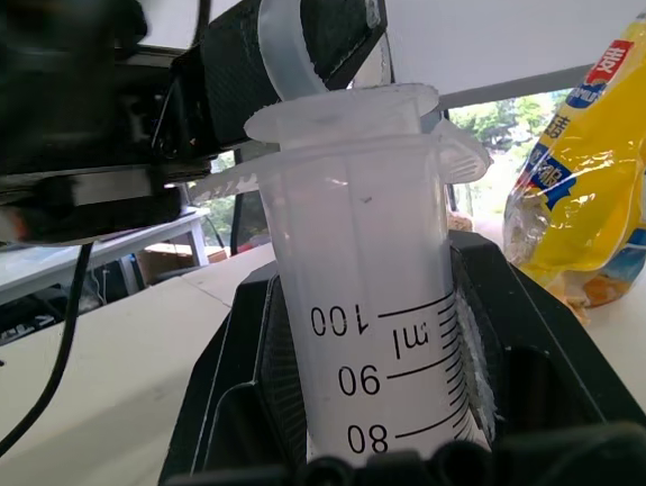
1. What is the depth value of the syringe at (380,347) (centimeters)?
Maybe 7.6 centimeters.
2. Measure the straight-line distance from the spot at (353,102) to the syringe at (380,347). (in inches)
Straight line: 1.7 inches.
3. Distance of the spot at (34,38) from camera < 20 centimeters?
Yes.
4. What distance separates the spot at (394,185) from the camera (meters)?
0.075 meters or so.
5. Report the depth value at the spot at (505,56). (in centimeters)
Roughly 76.0 centimeters.
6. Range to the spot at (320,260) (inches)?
Looks like 3.0 inches.
